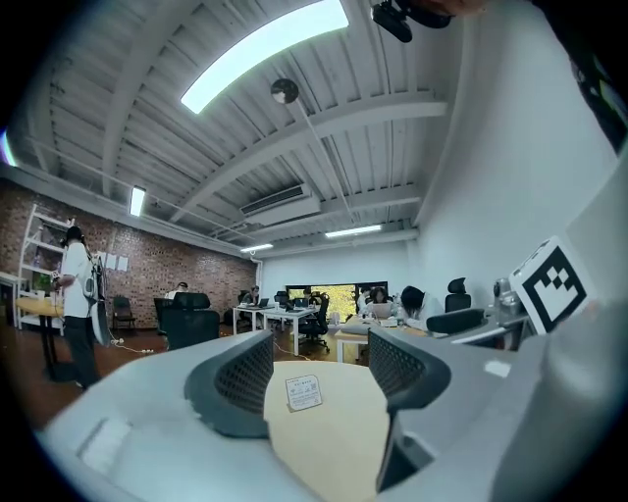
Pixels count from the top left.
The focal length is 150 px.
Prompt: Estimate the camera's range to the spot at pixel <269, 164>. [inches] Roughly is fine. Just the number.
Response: 73

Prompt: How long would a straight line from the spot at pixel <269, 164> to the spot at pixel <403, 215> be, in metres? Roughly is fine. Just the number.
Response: 3.21

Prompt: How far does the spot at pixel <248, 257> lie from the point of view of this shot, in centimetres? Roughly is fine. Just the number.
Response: 494

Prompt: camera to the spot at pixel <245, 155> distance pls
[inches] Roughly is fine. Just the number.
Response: 59

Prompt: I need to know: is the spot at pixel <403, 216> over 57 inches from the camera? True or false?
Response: True

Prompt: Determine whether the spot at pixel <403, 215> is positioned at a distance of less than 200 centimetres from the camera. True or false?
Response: False

